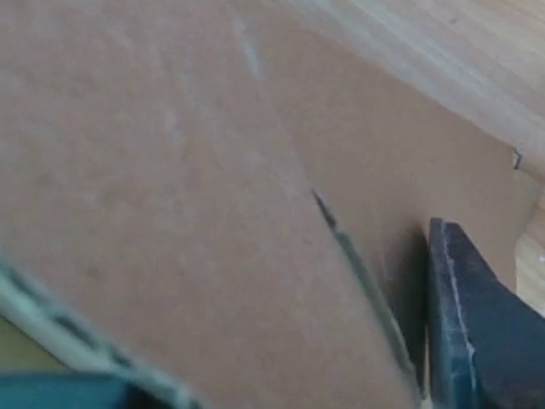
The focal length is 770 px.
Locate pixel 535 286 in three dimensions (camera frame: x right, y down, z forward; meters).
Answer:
(0.103, 0.032, 0.291)

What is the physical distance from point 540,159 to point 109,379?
281 mm

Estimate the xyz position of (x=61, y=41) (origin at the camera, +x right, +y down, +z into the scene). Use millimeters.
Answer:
(-16, -13, 62)

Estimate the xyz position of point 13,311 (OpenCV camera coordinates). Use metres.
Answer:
(-0.126, 0.052, 0.410)

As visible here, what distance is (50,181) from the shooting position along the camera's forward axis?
0.183 ft

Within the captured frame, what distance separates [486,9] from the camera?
1.015 feet

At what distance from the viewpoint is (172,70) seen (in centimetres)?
7.3

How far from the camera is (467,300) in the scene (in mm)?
99

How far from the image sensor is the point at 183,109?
0.234ft

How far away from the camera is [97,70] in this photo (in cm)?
6.4

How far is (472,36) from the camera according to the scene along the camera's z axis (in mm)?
312

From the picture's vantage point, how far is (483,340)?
86 millimetres

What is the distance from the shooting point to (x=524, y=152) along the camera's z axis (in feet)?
0.97
